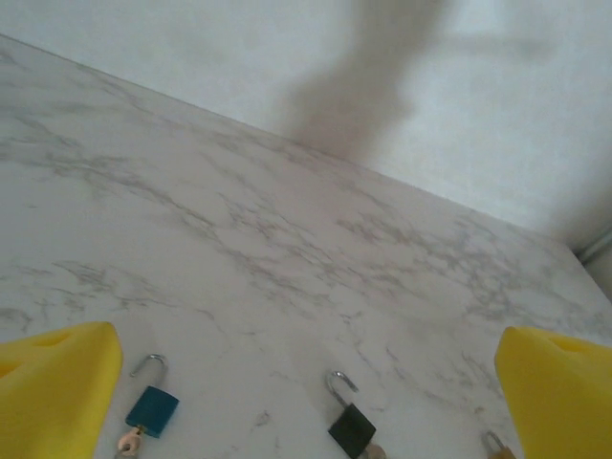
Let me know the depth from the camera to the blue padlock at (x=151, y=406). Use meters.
about 0.244 m
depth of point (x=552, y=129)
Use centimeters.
about 59.7 cm
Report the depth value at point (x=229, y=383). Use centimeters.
about 28.6 cm
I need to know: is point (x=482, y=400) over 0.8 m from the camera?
no
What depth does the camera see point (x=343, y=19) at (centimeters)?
about 48.2 cm
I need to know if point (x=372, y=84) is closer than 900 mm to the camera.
yes
